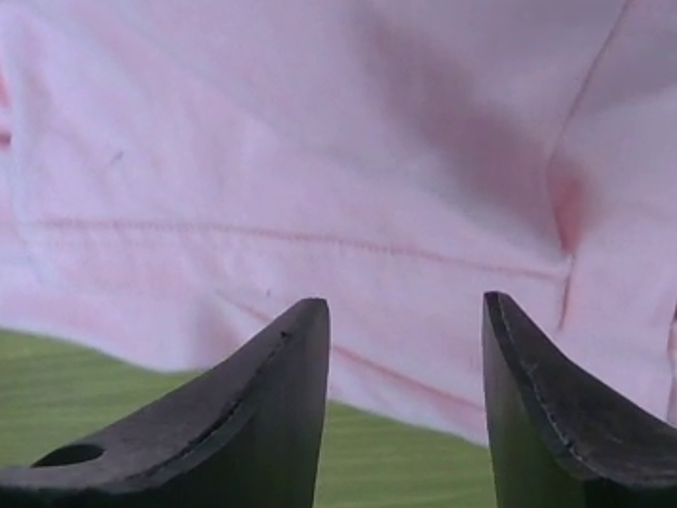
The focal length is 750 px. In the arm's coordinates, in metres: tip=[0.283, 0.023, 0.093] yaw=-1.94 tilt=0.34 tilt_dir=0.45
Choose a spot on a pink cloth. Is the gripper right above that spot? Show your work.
Pink cloth: at (204, 39)
Where the gripper would land: (473, 138)
Gap right in the image ≈ -0.074 m
Gap up in the image ≈ 0.022 m
Image right, in the arm's axes = (cos(yaw), sin(yaw)) = (cos(-1.94), sin(-1.94)) = (-0.361, -0.933)
Image up, in the arm's axes = (-sin(yaw), cos(yaw)) = (0.933, -0.361)
Move = gap right * image right + gap up * image up = -0.074 * (-0.361, -0.933) + 0.022 * (0.933, -0.361) = (0.047, 0.061) m
New position = tip + move = (0.283, 0.023) + (0.047, 0.061) = (0.330, 0.084) m
Length of the move = sqrt(0.047^2 + 0.061^2) = 0.077 m
Lined up (within 0.02 m)? 0.077 >= 0.02, so no
